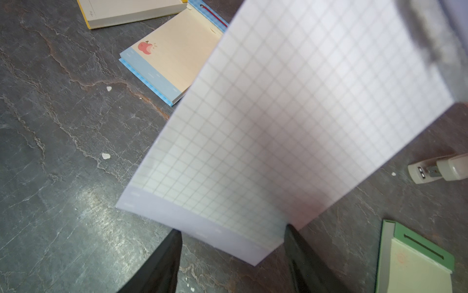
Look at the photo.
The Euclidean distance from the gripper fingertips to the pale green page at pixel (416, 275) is 27.0 centimeters.
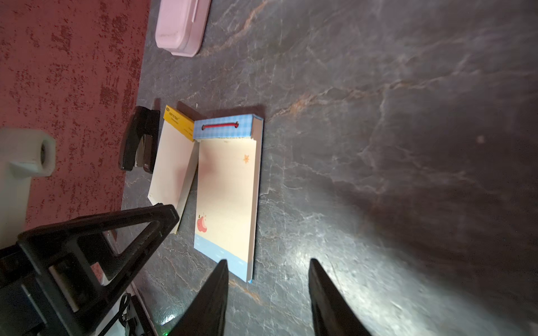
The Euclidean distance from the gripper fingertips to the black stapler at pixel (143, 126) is 31.2 centimeters.
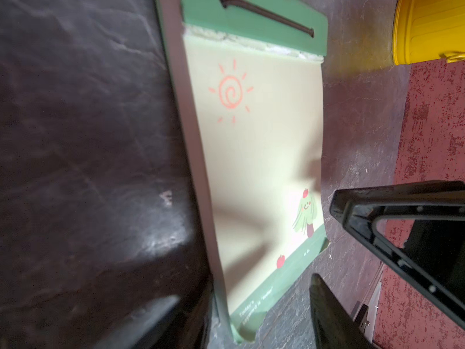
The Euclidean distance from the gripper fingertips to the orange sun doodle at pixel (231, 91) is 8.3 centimeters.
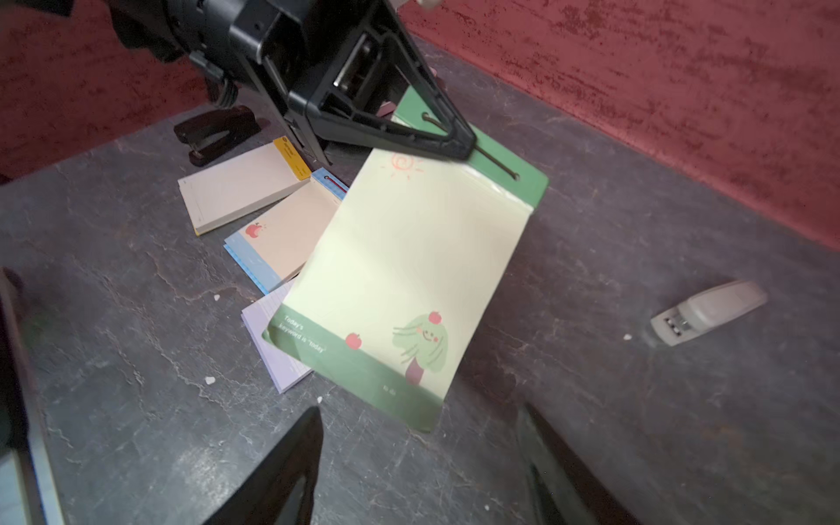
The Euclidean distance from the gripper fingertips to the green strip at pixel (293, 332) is 7.3 centimeters.
